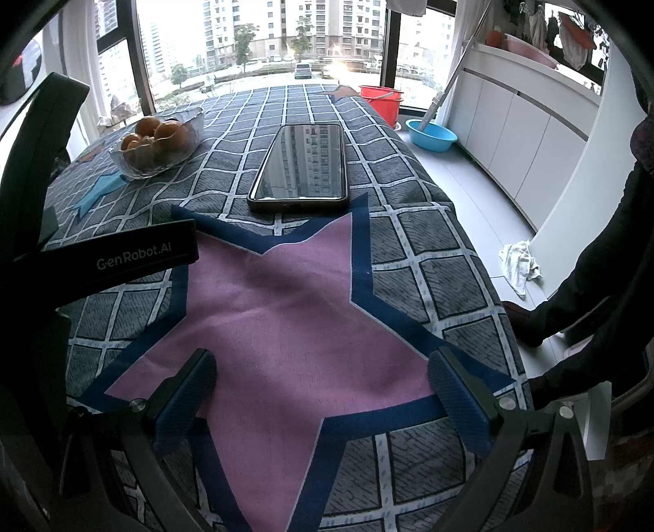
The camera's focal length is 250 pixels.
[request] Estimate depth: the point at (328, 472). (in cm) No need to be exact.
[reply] 8
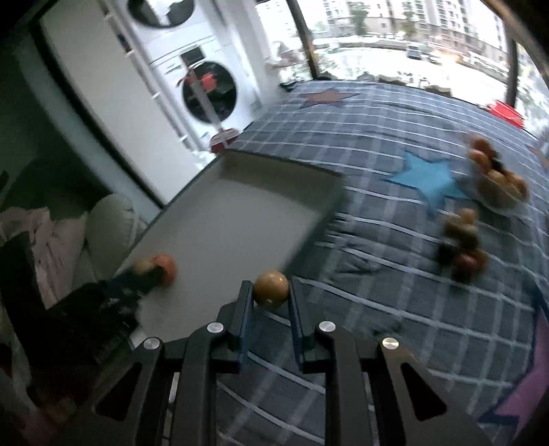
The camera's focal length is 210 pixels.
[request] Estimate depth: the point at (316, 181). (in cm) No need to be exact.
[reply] 24
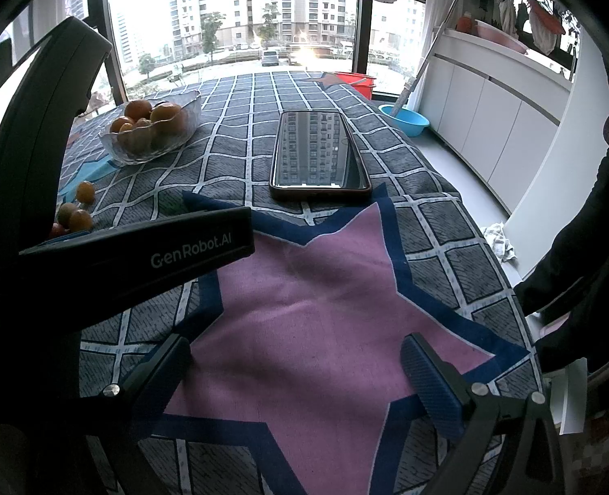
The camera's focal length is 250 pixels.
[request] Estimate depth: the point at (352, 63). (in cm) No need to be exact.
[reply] 143
